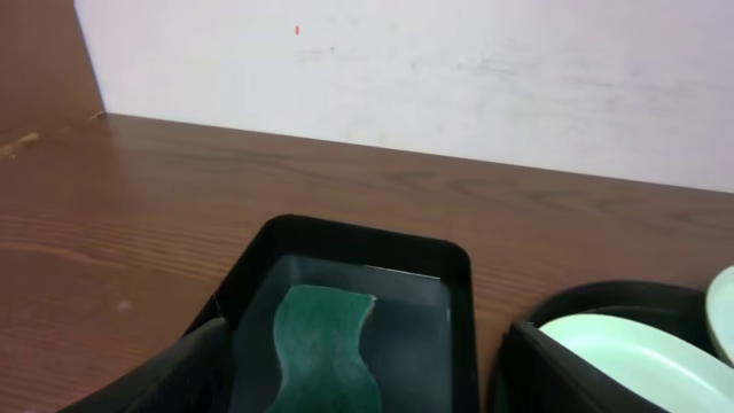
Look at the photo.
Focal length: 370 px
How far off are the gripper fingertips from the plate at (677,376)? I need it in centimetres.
30.7
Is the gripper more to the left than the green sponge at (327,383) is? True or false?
false
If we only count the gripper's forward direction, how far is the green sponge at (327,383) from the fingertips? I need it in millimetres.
85
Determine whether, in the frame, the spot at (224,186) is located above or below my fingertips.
above
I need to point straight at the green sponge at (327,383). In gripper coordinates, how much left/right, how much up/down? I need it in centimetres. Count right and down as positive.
(-2.5, 12.4)
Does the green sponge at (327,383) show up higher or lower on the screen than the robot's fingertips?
lower
